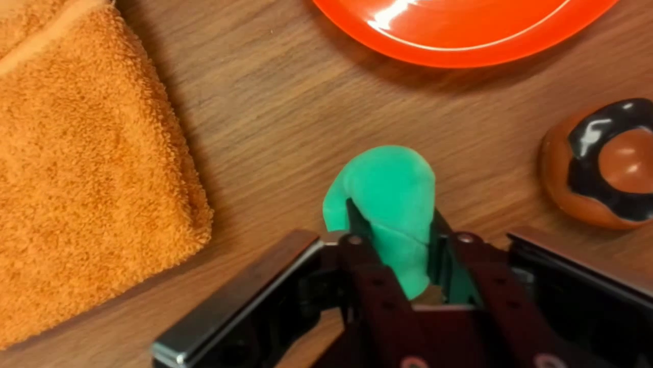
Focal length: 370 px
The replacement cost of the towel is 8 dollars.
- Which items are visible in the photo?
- Towel, plate-like item, green soft object, brown and black ornament, gripper
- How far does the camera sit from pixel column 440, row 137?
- 203 millimetres.
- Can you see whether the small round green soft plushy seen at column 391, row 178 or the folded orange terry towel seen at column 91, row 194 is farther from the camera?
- The folded orange terry towel.
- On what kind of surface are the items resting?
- A brown wood-grain surface
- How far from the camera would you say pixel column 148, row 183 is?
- 200 millimetres.
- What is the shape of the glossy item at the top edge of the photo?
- The visible part of the item has a curved, rounded edge, like part of a circle.
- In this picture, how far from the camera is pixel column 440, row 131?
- 203 millimetres.
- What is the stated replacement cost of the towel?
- 8 dollars
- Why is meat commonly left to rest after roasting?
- Resting allows the meat to retain more of its juices when it is carved.
